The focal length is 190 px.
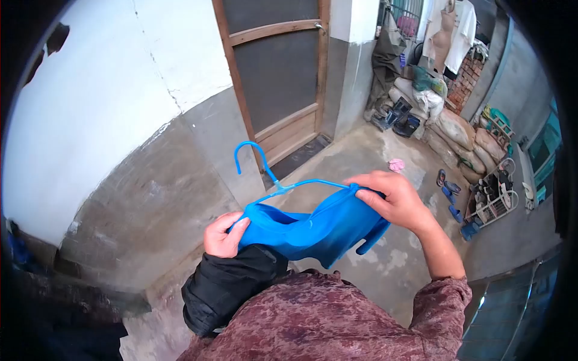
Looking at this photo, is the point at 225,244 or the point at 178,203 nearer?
the point at 225,244

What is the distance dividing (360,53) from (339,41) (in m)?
0.233

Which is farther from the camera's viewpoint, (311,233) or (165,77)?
(165,77)

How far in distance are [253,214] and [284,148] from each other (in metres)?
1.308

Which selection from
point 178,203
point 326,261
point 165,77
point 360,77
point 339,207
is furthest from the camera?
point 360,77

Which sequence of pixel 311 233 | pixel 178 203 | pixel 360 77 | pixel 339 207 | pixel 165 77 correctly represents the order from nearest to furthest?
pixel 339 207, pixel 311 233, pixel 165 77, pixel 178 203, pixel 360 77

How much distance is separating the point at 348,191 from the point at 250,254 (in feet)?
0.739

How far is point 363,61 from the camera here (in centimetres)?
112.0

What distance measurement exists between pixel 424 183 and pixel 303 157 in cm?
134.8

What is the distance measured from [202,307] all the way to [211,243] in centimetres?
12.6

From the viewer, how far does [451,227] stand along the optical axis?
1234 mm

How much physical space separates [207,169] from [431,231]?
3.327ft

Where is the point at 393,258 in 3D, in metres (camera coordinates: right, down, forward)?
(0.905, 0.562, 1.280)

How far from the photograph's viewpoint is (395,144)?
5.821 feet

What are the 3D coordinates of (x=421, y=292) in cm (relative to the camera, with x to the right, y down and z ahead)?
(27.5, 20.7, 25.5)

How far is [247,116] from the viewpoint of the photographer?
3.557 ft

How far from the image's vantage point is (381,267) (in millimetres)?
1279

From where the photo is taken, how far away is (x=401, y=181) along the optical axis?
0.240m

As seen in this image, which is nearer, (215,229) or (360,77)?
(215,229)

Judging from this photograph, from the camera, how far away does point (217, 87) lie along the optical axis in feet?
2.123

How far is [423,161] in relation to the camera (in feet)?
5.385

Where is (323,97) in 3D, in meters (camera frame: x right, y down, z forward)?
(0.316, -0.790, 1.394)

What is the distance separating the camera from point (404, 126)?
5.793ft
